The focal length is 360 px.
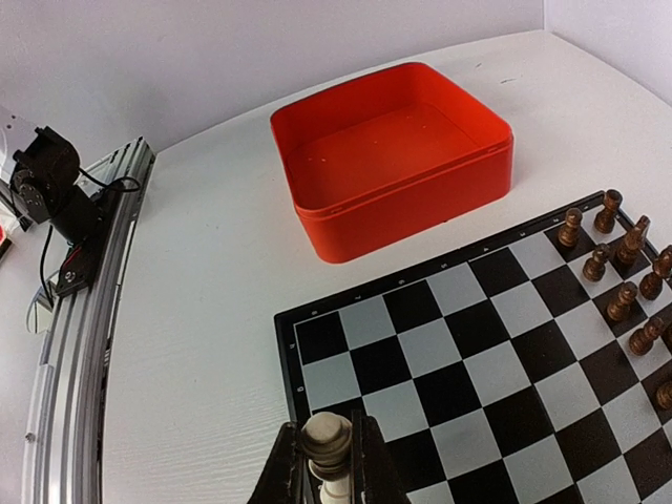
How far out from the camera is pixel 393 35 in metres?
0.491

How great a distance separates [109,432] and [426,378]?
263 mm

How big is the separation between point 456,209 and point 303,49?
14.60 inches

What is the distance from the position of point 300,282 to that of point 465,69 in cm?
37.8

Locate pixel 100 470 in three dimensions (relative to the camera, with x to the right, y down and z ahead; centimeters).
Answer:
(-19.2, 18.3, 22.3)

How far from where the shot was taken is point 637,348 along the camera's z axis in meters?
0.155

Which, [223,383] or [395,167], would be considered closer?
[223,383]

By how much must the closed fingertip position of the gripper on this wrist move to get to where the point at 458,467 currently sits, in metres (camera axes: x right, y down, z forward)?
(0.069, 0.061, 0.066)

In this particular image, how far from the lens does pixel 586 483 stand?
0.420 feet

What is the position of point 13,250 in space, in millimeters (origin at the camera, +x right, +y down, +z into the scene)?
(-609, -4, 513)

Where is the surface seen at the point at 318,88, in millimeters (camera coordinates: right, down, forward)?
(-14, -244, 501)

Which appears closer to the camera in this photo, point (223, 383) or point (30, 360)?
point (223, 383)

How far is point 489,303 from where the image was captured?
0.212m

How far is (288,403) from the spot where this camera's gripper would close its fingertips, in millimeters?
127

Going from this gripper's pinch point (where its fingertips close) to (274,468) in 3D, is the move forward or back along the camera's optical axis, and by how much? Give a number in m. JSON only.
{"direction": "back", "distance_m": 0.026}

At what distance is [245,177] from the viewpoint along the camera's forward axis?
1.327 feet

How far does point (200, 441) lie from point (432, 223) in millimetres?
242

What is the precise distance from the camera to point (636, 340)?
0.155m

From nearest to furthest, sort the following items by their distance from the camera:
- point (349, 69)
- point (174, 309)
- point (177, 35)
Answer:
point (174, 309)
point (177, 35)
point (349, 69)

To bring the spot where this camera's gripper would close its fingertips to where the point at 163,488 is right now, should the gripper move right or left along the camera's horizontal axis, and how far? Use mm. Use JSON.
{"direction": "left", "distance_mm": 119}

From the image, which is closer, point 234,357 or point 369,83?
point 234,357

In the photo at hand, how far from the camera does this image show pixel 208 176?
1.416 ft

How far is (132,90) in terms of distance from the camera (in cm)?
46.8

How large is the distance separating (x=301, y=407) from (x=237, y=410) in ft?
0.186

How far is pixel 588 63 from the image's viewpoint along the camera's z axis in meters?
0.378

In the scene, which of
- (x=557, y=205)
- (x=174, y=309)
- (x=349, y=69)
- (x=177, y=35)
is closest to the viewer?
(x=557, y=205)

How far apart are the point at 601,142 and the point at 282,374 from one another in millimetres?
368
